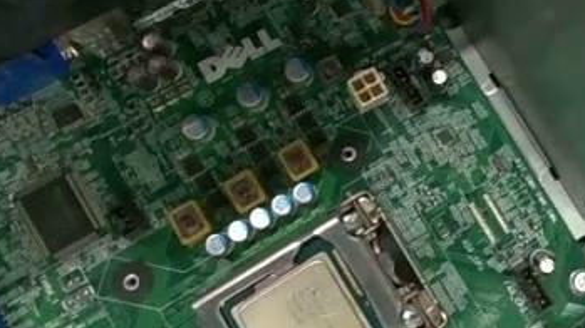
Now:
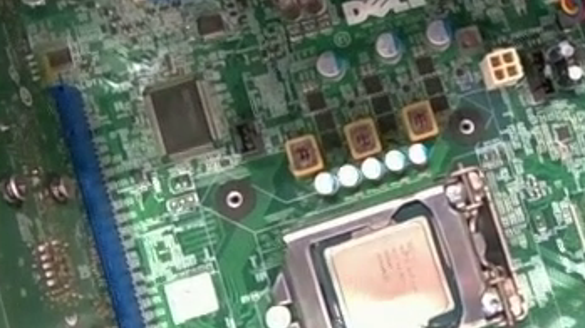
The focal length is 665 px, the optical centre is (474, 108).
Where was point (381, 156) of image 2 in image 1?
[267, 204]
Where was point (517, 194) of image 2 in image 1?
[413, 207]
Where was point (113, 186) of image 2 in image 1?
[2, 300]
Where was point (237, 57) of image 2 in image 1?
[102, 141]
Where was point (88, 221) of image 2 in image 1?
out of view
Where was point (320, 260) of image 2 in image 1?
[231, 319]
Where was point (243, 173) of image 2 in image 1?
[135, 254]
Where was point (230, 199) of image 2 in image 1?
[127, 283]
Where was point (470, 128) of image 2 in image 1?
[352, 154]
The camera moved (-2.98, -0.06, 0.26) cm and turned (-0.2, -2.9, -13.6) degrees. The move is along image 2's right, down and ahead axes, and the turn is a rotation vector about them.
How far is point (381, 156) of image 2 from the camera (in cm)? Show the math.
In image 1: (267, 204)
Lens distortion: small
Corrected for the turn = (267, 204) rotated by (0.2, 2.9, 13.6) degrees = (287, 154)
Disparity in x = 287 - 381 = -94 px
Pixels from centre = 287 - 474 = -187 px
Depth = (focal length × move right - pixels from centre × move ahead) / disparity = (665 × (-2.98) - (-187) × 0.26) / (-94) = (-1981.7 - (-48.62)) / (-94) = -1933.08 / (-94) = 20.6 cm
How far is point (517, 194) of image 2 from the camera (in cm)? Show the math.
In image 1: (413, 207)
Lens distortion: small
Corrected for the turn = (413, 207) rotated by (0.2, 2.9, 13.6) degrees = (425, 191)
Disparity in x = 425 - 517 = -92 px
Pixels from centre = 425 - 474 = -49 px
Depth = (focal length × move right - pixels from centre × move ahead) / disparity = (665 × (-2.98) - (-49) × 0.26) / (-92) = (-1981.7 - (-12.74)) / (-92) = -1968.96 / (-92) = 21.4 cm
